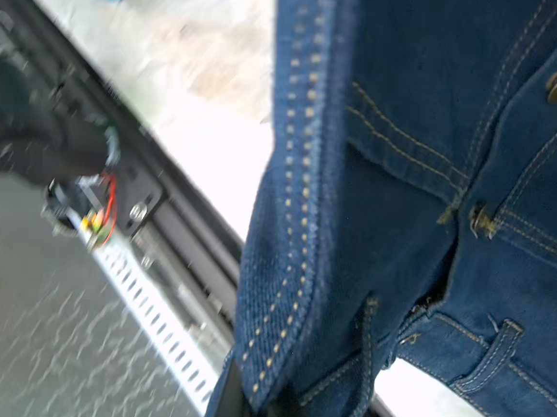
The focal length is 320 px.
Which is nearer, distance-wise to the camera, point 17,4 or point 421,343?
point 421,343

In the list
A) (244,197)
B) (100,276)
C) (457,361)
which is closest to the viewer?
(457,361)

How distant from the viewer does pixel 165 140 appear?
32.9 centimetres

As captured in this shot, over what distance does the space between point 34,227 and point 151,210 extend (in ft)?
0.611

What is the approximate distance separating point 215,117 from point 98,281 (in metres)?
0.225

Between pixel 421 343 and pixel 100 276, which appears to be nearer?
pixel 421 343

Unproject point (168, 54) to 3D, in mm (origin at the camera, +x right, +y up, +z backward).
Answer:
(-117, 153, -327)

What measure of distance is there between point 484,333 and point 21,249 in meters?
0.502

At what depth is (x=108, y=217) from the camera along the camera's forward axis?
13.69 inches

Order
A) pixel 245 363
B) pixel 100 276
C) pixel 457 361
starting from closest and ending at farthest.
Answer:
pixel 245 363 → pixel 457 361 → pixel 100 276

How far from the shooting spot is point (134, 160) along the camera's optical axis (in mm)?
338

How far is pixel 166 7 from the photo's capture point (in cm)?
32.9

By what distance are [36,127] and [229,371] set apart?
28.3 centimetres

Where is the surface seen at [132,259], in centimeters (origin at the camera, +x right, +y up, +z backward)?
(-16.2, -5.2, -34.6)

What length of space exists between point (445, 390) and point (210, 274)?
0.697 feet

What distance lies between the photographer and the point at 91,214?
0.351m

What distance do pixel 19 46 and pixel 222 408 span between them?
20.72 inches

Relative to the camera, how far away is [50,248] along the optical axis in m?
0.380

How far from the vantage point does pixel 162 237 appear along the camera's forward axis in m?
0.337

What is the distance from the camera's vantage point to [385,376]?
0.283 metres

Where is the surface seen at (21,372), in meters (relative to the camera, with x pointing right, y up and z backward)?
(-0.331, -0.197, -0.394)

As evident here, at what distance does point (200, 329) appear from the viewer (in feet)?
1.055

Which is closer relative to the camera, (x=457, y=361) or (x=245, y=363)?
(x=245, y=363)
